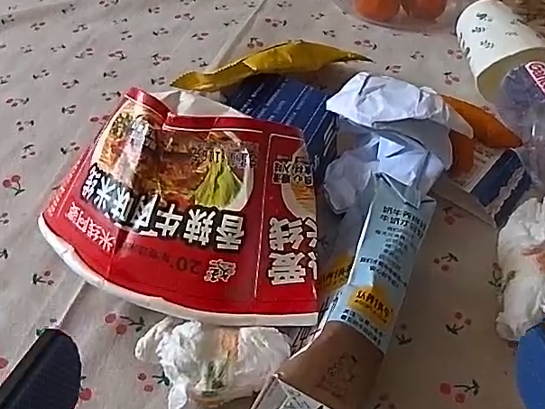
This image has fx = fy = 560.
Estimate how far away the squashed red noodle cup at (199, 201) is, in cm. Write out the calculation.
True span ≈ 8.8 cm
Edges: (163, 312), (229, 109)
Apparent span = √((229 - 163)² + (312 - 109)²) = 213 px
Distance = focal length · true span / apparent span = 560 · 8.8 / 213 = 23.1 cm
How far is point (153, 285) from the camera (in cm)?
22.3
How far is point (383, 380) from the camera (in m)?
0.236
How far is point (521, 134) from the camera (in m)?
0.331
